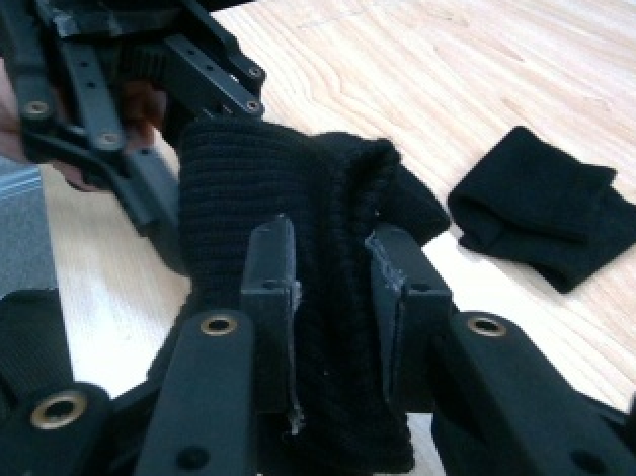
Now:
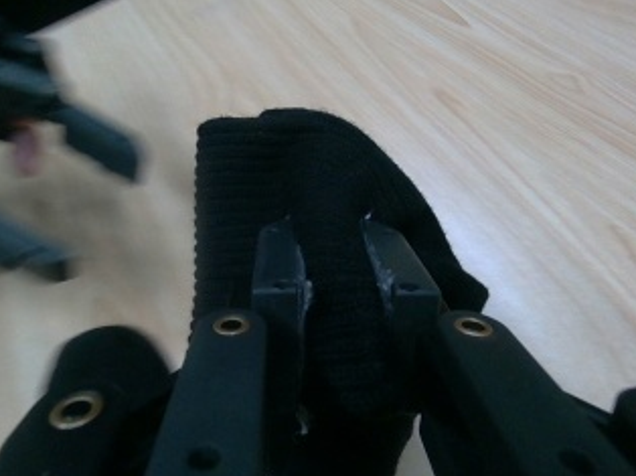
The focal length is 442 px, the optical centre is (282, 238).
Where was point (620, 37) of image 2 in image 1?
[634, 80]
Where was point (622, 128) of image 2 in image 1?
out of view
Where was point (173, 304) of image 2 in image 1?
hidden
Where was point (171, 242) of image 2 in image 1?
hidden
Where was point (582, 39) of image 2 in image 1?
[607, 79]
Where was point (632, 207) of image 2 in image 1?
out of view
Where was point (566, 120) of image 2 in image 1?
[600, 127]
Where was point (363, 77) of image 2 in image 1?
[446, 84]
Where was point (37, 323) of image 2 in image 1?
hidden
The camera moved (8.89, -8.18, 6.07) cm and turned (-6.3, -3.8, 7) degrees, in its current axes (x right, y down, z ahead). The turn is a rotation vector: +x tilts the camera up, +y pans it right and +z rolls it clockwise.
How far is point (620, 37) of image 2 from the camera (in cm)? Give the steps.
Same point in image 1: (634, 80)
Lens distortion: small
Corrected for the turn = (634, 80) rotated by (6.3, 3.8, -7) degrees = (678, -38)
Parallax in y = -38 - 37 = -75 px
Pixels from centre = -38 - 238 = -276 px
Depth = (focal length * move down - pixels from centre * move ahead) / parallax = (442 * (-8.18) - (-276) * 6.07) / (-75) = (-3615.56 - (-1675.32)) / (-75) = -1940.24 / (-75) = 25.9 cm
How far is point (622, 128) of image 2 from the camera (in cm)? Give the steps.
Same point in image 1: out of view, so can't triangulate
Estimated depth ~ 22.2 cm
